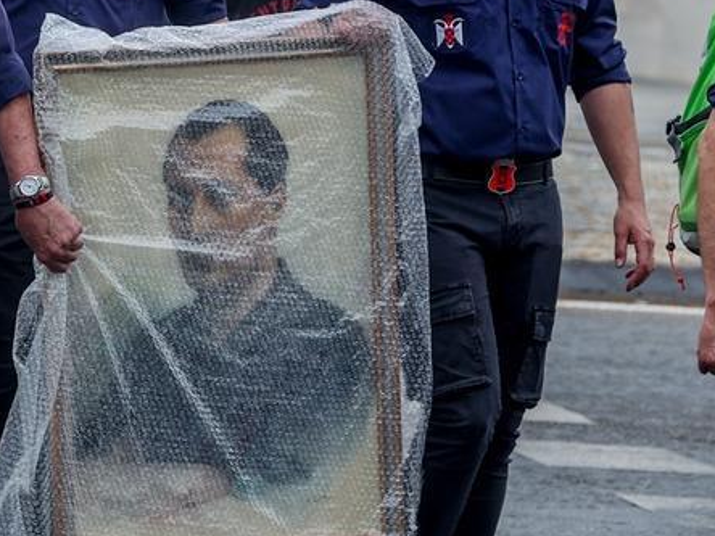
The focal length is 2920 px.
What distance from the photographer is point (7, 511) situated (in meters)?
5.64

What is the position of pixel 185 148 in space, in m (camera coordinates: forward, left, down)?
(5.71, 0.33, -0.23)

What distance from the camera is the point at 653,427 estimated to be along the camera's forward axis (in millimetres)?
9757

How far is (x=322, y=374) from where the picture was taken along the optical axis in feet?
18.9

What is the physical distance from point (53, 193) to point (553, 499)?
3.23 metres

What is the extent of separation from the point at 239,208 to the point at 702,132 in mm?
948

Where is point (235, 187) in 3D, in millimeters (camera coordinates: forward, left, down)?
(5732, 238, -158)

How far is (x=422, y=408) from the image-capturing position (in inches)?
226

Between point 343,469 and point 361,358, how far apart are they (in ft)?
0.74

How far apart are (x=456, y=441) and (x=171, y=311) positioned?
62cm

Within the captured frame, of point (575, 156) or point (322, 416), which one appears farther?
point (575, 156)

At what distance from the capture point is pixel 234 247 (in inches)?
225

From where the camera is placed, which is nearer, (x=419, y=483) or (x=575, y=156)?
(x=419, y=483)

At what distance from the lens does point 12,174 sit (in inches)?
218

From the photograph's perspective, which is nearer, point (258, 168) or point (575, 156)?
point (258, 168)

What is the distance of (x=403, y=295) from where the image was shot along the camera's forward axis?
18.7ft

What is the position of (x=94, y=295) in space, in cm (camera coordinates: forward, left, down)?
(564, 51, 5)

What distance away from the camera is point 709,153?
5.20 metres

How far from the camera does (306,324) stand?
5.73m

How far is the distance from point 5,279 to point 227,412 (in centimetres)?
73

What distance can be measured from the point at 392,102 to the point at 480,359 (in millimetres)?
537
